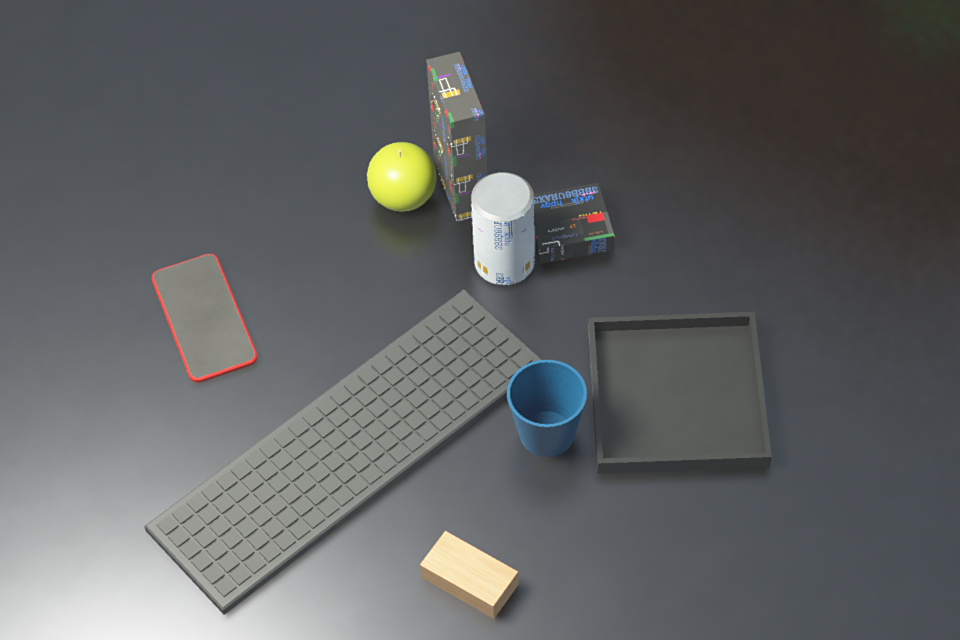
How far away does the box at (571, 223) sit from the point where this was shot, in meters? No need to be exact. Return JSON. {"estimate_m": 2.4}
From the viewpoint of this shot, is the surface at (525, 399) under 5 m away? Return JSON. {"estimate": true}
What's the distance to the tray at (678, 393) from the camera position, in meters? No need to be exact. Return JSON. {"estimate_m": 2.3}
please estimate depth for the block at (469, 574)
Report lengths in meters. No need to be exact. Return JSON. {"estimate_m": 2.2}
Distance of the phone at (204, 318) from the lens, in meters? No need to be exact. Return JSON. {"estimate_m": 2.4}
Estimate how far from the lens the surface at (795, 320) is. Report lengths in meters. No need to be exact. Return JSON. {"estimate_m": 2.4}
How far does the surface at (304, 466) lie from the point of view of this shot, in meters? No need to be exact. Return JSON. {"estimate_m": 2.3}
